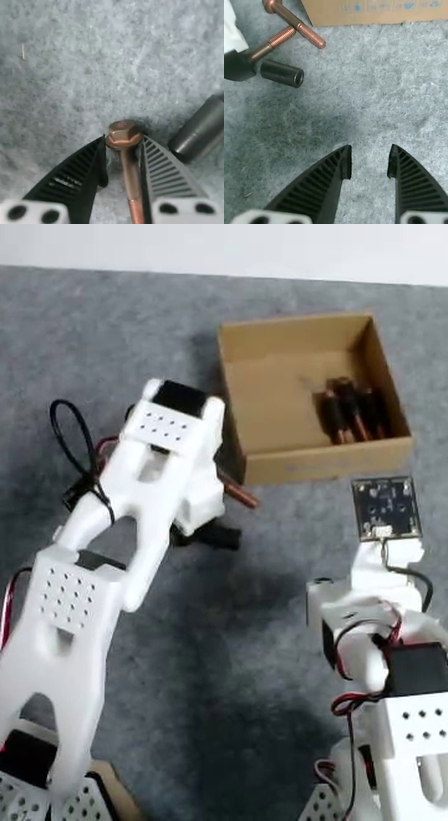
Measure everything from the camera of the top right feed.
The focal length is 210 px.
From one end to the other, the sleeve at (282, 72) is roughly 3.9 centimetres.
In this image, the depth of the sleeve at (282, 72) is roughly 18.9 centimetres.
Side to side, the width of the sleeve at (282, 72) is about 1.8 centimetres.
